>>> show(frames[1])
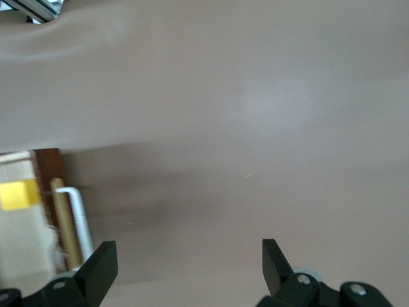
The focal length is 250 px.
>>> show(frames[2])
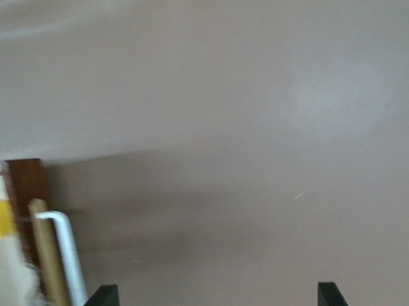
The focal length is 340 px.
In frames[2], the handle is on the left.
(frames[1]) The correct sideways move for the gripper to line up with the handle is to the left.
